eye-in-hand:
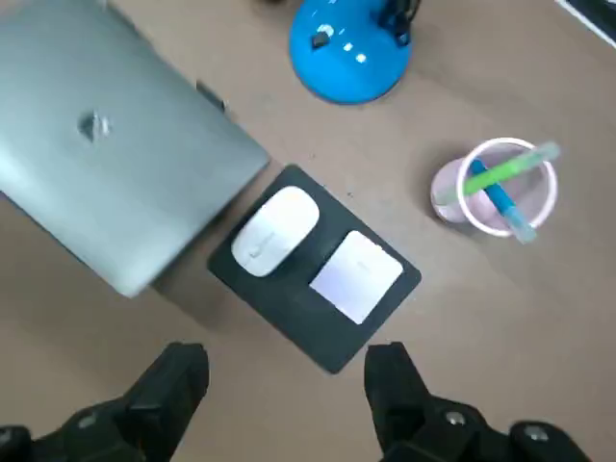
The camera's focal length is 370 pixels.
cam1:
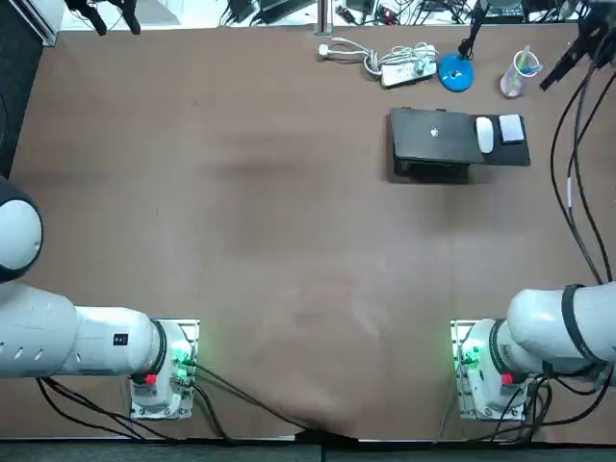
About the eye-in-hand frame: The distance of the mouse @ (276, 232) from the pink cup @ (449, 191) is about 177 mm.
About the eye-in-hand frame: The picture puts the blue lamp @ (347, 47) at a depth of 397 mm.
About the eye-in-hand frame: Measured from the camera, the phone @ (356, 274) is 408 mm away.
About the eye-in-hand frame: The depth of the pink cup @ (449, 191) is 351 mm.
